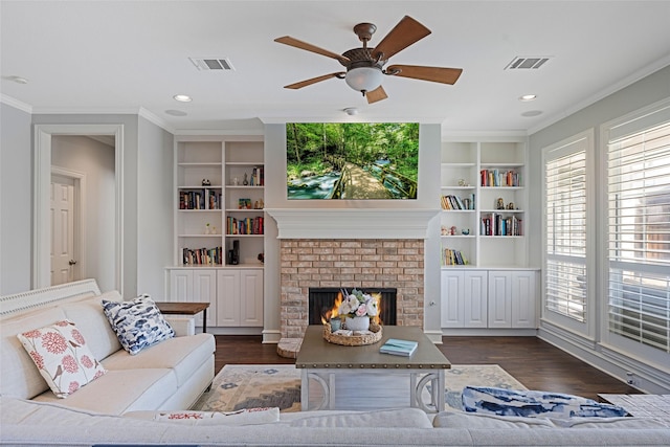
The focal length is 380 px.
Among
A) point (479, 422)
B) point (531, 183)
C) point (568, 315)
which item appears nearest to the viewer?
point (479, 422)

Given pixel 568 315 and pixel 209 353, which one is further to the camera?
pixel 568 315

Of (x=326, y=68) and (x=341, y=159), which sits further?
(x=341, y=159)

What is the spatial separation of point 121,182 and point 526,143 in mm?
5014

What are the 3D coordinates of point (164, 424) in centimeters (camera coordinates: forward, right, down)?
(108, -48, 57)

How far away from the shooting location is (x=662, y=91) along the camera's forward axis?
3012 mm

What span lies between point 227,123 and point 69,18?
7.95ft

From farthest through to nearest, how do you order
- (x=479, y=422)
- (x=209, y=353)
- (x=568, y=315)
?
(x=568, y=315)
(x=209, y=353)
(x=479, y=422)

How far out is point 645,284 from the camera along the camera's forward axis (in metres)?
3.18

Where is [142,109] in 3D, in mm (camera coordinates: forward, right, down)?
(4215, -2105, -1250)

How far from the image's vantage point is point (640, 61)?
2973 mm

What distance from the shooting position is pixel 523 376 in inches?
141

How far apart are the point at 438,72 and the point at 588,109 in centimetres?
248

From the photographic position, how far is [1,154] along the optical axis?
381 centimetres

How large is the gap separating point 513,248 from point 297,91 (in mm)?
3752

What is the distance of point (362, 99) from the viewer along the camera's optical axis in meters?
3.94

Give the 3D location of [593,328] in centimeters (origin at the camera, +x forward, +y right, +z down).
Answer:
(385, 258, 105)

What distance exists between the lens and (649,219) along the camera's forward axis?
10.3ft

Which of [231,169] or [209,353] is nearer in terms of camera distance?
[209,353]

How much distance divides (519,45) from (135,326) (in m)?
3.38

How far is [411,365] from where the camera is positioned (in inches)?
95.7

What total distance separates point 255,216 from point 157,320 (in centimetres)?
261

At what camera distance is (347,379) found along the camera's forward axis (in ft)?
9.79
